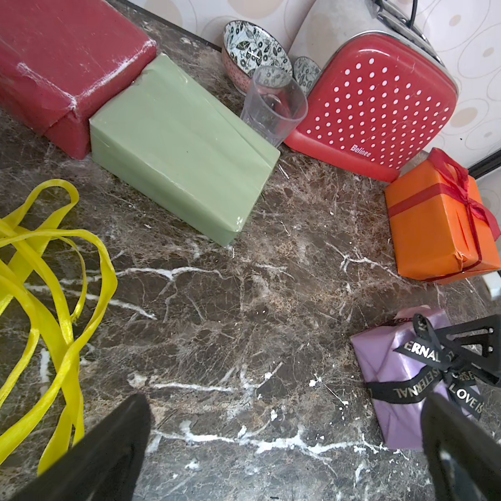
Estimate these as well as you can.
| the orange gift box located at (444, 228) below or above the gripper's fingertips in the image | above |
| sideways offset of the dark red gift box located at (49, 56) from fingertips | left 21 centimetres |
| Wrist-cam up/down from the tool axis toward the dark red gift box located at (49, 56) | up |
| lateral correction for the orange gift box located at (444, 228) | right |
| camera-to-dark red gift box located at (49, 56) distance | 25 centimetres |
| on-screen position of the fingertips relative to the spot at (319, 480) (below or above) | above |
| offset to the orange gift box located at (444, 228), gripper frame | right 26 centimetres, down 9 centimetres and forward 35 centimetres |
